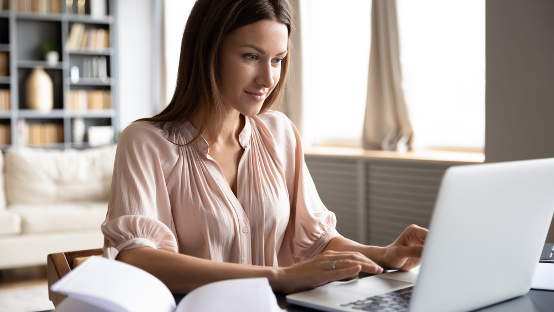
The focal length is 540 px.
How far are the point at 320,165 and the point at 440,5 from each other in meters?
1.36

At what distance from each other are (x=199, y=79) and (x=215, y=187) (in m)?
0.26

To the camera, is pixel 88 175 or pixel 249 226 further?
pixel 88 175

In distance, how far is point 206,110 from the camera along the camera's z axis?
1284 millimetres

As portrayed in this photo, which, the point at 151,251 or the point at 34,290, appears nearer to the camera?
the point at 151,251

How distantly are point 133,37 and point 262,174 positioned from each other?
18.6ft

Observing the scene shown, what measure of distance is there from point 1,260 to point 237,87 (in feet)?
9.44

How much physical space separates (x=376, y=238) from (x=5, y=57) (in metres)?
4.47

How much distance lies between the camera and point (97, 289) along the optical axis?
0.63m

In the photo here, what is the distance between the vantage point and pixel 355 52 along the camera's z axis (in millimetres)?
4203

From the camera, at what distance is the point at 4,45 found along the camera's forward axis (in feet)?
18.5

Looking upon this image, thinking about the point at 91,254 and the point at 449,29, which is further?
the point at 449,29

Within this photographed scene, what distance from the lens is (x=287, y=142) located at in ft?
4.91

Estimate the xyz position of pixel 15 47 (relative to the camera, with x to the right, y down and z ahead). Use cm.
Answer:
(-288, -119, 596)

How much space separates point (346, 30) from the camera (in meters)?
4.26

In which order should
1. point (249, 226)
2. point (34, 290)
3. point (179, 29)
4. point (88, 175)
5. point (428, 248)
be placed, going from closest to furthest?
point (428, 248) → point (249, 226) → point (34, 290) → point (88, 175) → point (179, 29)

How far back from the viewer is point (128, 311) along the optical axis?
64 cm

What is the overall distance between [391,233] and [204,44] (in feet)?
7.94

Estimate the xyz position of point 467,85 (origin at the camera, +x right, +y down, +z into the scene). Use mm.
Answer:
(1199, -447, 3408)

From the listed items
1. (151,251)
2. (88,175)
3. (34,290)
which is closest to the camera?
(151,251)

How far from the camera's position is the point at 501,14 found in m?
2.61

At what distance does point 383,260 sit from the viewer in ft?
3.43

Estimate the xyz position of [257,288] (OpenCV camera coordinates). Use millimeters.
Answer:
(-26, 176, 717)
